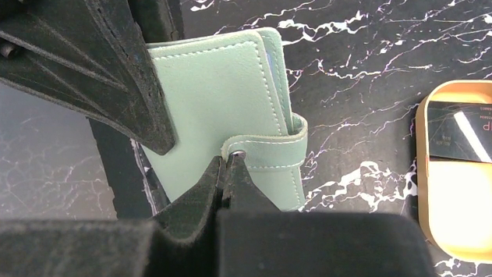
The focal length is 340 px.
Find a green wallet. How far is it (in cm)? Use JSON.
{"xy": [220, 71], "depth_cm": 12.8}
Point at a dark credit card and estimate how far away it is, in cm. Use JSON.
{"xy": [468, 126], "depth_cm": 37.4}
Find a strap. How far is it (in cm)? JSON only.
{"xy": [274, 151], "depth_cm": 14.7}
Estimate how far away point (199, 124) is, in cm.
14.4
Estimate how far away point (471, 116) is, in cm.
37.5
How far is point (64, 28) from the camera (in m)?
0.121
